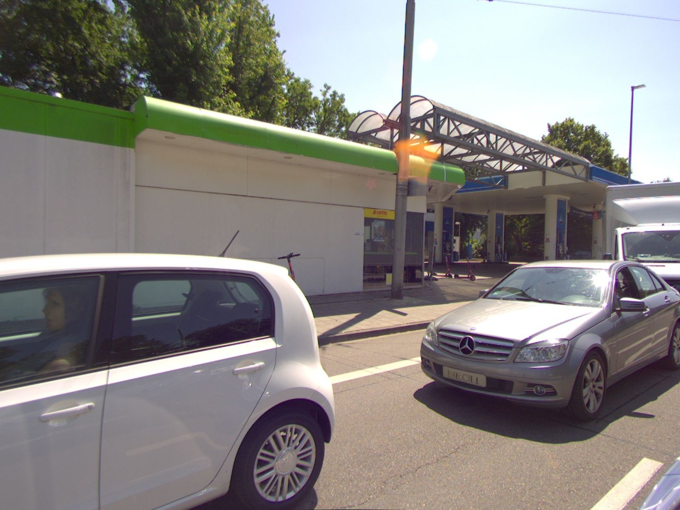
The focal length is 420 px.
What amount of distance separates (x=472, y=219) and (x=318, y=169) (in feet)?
145

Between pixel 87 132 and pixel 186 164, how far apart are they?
1.87 meters

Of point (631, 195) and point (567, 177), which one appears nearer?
point (631, 195)

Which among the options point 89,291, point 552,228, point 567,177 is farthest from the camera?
point 552,228

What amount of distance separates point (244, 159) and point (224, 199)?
105 cm

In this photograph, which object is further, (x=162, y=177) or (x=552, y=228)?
(x=552, y=228)

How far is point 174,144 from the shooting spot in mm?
8958

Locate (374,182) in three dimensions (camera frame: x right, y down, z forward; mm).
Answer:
(1009, -2068, 12448)

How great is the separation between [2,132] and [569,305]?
8752 mm

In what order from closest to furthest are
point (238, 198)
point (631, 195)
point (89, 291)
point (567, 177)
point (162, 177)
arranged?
1. point (89, 291)
2. point (162, 177)
3. point (238, 198)
4. point (631, 195)
5. point (567, 177)

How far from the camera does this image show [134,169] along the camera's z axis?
8414 mm

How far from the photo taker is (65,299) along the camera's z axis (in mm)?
2159

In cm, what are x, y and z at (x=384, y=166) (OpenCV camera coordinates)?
(119, -225, 1110)

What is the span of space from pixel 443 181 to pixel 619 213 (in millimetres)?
4741

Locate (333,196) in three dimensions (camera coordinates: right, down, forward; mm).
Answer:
(-181, -1545, 11551)

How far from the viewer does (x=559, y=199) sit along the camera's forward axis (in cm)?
2587

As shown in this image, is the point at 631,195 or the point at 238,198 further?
the point at 631,195

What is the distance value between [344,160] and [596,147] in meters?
47.8

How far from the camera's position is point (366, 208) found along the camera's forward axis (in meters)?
12.3

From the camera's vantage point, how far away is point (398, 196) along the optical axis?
11472 mm

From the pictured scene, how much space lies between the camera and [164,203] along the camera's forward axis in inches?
351

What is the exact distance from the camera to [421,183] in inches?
447

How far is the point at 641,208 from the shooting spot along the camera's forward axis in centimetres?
1015
